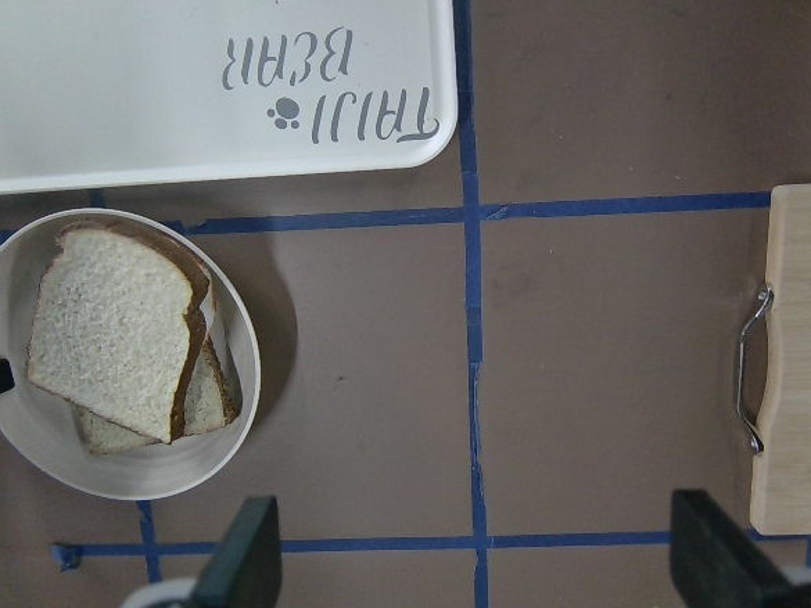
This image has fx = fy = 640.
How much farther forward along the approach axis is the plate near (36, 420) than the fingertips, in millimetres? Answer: 273 millimeters
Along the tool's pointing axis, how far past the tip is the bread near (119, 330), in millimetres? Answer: 239 millimeters
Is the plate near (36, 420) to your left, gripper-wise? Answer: yes
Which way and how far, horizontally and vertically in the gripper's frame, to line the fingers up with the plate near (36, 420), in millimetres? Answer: 280 millimeters left; 70 millimeters down
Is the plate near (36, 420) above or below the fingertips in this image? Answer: above
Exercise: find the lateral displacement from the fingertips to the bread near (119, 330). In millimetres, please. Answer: 203 millimeters left
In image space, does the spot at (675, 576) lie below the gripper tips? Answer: yes
